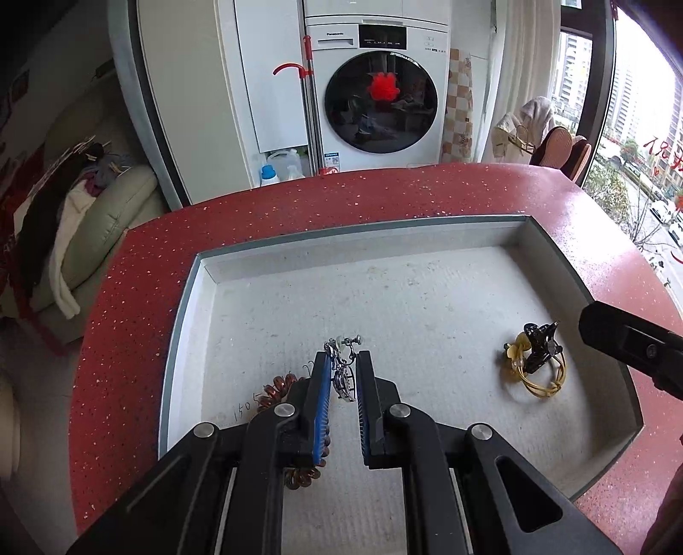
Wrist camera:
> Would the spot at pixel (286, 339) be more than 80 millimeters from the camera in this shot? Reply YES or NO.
YES
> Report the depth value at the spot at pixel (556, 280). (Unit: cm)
around 16.8 centimeters
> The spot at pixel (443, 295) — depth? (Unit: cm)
around 18.3 centimeters
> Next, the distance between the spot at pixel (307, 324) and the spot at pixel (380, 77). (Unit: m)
around 1.094 meters
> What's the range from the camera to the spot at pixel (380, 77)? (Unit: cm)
around 79.4 centimeters
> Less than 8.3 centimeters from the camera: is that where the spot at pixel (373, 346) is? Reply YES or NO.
NO
